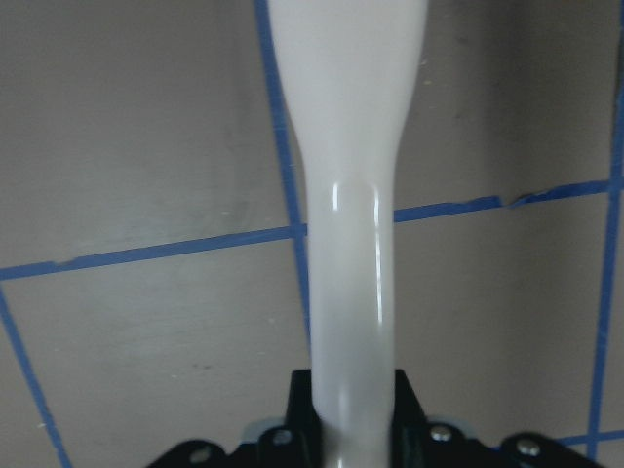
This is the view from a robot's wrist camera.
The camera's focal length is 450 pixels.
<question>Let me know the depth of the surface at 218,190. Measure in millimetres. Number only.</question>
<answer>331</answer>
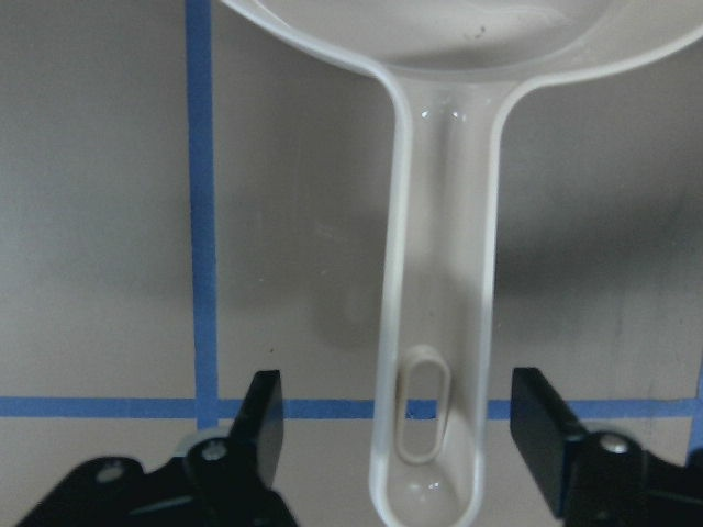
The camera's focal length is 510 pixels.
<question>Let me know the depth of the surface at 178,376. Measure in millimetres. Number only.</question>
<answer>228</answer>
